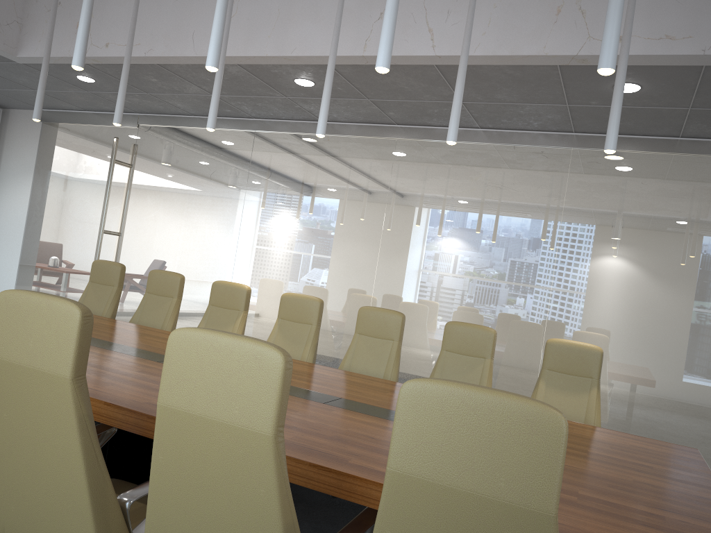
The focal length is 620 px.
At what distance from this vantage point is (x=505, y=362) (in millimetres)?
6650

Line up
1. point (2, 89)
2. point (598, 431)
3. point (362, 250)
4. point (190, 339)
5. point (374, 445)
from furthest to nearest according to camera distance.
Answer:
1. point (2, 89)
2. point (362, 250)
3. point (598, 431)
4. point (374, 445)
5. point (190, 339)

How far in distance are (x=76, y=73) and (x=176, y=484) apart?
6.61 meters

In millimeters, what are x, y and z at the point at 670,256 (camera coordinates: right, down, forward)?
(3121, -100, 6103)

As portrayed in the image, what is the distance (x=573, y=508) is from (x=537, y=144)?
5.01 meters

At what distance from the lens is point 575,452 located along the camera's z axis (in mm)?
3257

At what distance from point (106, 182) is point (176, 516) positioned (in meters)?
8.02

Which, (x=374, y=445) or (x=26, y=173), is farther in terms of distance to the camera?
(x=26, y=173)

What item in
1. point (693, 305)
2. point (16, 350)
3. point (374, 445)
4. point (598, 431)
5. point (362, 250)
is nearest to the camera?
point (16, 350)

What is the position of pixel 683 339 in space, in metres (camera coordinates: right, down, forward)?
(3.20, 0.71, 6.00)

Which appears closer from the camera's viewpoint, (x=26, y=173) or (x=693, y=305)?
(x=693, y=305)

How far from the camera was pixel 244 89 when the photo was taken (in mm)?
6822

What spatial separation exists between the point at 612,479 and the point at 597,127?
4304 mm

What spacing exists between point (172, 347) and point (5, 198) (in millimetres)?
9609

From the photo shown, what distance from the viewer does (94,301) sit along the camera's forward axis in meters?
6.59

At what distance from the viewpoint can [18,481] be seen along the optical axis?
2.31 metres

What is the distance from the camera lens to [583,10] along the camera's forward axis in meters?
4.51

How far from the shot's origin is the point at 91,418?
2.19 m

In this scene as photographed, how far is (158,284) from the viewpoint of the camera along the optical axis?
6.33 m

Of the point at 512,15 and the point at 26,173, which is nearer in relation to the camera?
the point at 512,15

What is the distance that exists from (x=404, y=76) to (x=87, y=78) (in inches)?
160

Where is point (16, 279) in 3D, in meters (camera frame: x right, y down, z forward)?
(-5.33, 0.20, 9.68)

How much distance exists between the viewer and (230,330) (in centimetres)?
589
